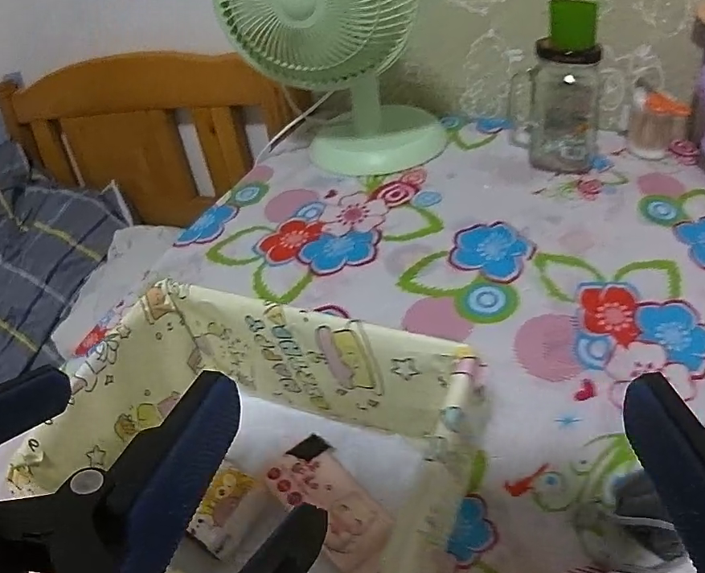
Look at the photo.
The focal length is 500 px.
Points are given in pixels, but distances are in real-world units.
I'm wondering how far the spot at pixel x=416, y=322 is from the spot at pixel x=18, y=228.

98.0cm

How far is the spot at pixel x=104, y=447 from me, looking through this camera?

25.2cm

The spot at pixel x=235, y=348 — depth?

29.4cm

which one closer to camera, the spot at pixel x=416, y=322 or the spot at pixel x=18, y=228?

the spot at pixel x=416, y=322

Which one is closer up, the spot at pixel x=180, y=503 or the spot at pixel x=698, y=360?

the spot at pixel x=180, y=503

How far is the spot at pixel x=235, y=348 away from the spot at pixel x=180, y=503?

20.9cm

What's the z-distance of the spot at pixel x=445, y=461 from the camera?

18.4cm

